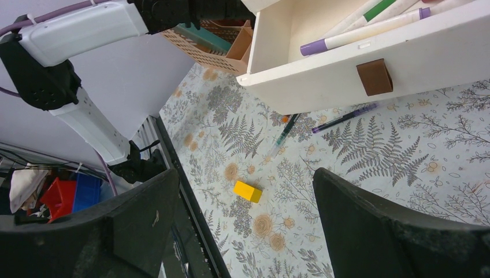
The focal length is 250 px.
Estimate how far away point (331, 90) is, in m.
0.232
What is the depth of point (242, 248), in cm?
45.9
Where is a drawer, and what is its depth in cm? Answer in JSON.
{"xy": [434, 51], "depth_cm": 17.4}
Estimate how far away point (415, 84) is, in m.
0.207
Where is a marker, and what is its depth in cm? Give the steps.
Pixel: (364, 109)
Opposite edges: (313, 131), (377, 104)
Size in the image = sqrt((377 - 313)^2 + (131 - 104)^2) = 69 px
Actual size: about 11.2 cm
Depth = focal length * actual size / size in the image = 250 * 11.2 / 69 = 40.6 cm
